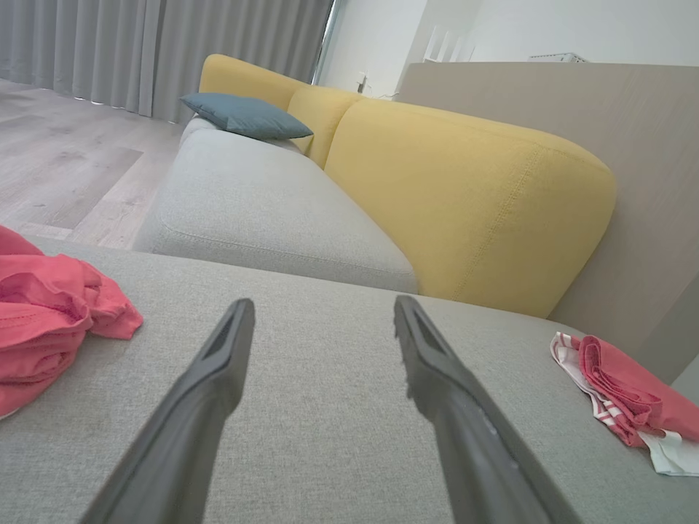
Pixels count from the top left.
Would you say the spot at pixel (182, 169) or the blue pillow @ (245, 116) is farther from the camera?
The blue pillow @ (245, 116).

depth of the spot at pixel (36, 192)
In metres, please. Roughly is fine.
1.19 m.

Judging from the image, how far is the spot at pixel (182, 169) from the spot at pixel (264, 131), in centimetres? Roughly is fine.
85 cm.

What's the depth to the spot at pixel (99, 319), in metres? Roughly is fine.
0.24 m.

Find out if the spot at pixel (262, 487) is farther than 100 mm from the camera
Yes.

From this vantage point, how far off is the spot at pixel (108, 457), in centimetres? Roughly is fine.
18 cm.

